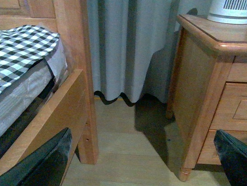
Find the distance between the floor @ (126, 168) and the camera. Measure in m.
About 0.658m
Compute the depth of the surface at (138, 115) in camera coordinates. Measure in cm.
About 94.1cm
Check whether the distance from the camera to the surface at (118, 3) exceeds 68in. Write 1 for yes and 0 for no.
0
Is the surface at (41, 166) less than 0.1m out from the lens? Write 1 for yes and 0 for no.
1
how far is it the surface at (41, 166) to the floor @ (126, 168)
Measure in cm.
About 63.8cm
